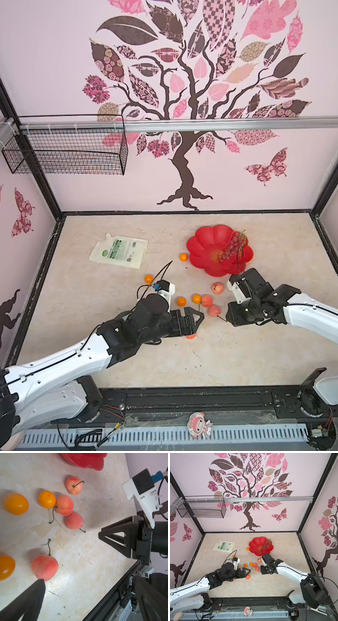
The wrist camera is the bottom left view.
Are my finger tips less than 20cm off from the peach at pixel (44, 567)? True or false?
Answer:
true
